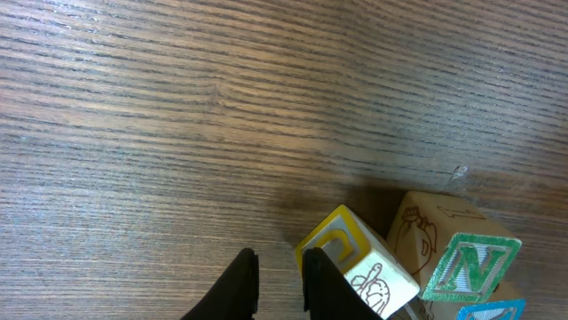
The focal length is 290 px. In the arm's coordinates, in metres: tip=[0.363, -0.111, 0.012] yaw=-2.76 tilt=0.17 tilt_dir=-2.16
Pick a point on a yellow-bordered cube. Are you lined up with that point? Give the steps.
Yellow-bordered cube: at (342, 253)
Going straight down, the gripper lands at: (274, 222)
Error right in the picture ≈ 0.022 m
Error up in the picture ≈ -0.001 m
Picture right, in the arm's axes = (cos(yaw), sin(yaw)) = (cos(-2.76), sin(-2.76)) = (-0.928, -0.372)
Picture up, in the arm's axes = (-sin(yaw), cos(yaw)) = (0.372, -0.928)
Move = error right · picture right + error up · picture up = 0.022 · (-0.928, -0.372) + (-0.001) · (0.372, -0.928) = (-0.021, -0.007) m
Goal = tip + move = (0.363, -0.111) + (-0.021, -0.007) = (0.342, -0.118) m
Length of the move = √((-0.021)² + (-0.007)²) = 0.022 m
Lined up (within 0.02 m)? 0.022 ≥ 0.02, so no
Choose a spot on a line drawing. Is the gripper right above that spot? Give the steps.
Line drawing: at (426, 226)
Going straight down, the gripper lands at: (274, 222)
Error right in the picture ≈ 0.056 m
Error up in the picture ≈ 0.005 m
Picture right, in the arm's axes = (cos(yaw), sin(yaw)) = (cos(-2.76), sin(-2.76)) = (-0.928, -0.372)
Picture up, in the arm's axes = (-sin(yaw), cos(yaw)) = (0.372, -0.928)
Move = error right · picture right + error up · picture up = 0.056 · (-0.928, -0.372) + 0.005 · (0.372, -0.928) = (-0.050, -0.025) m
Goal = tip + move = (0.363, -0.111) + (-0.050, -0.025) = (0.313, -0.136) m
Length of the move = √((-0.050)² + (-0.025)²) = 0.056 m
Lined up (within 0.02 m)? 0.056 ≥ 0.02, so no
